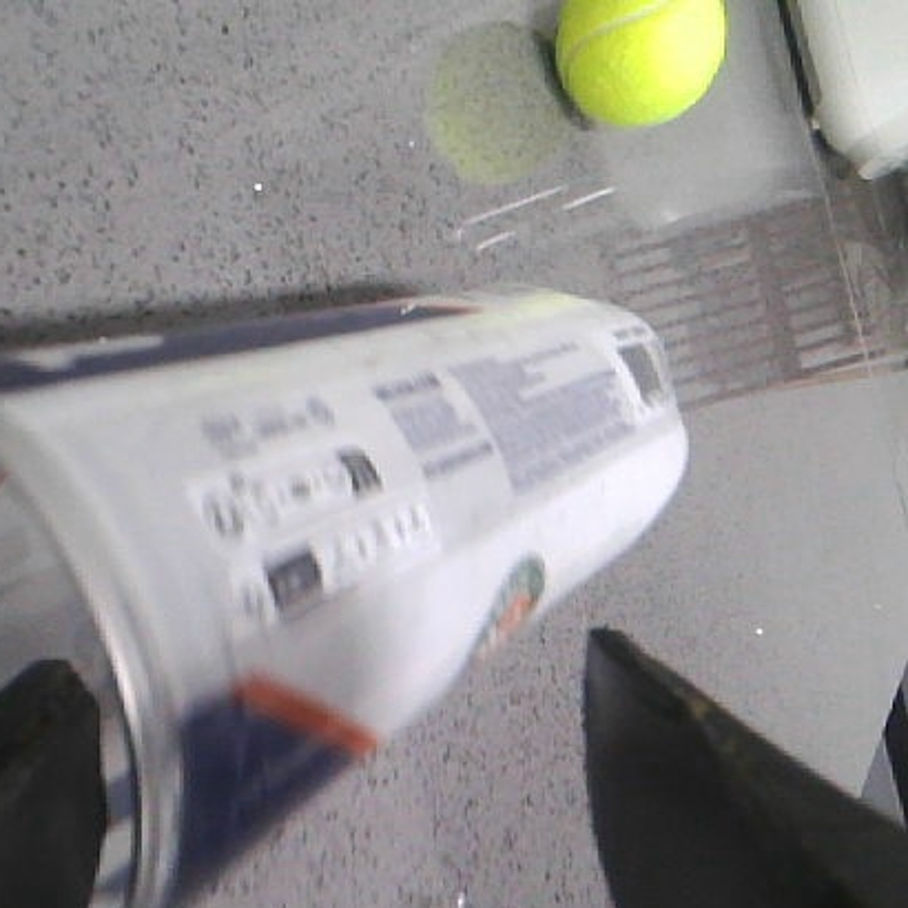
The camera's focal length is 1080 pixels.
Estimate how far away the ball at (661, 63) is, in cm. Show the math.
Physical span ≈ 6.3 cm
Endpoints: (556, 63), (720, 63)
Span in the image = 720 - 556 = 164 px
Depth = focal length * physical span / span in the image = 1080 * 6.3 / 164 = 41.5 cm
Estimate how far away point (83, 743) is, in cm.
10.8
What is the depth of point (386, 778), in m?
0.259
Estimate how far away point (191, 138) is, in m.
0.248
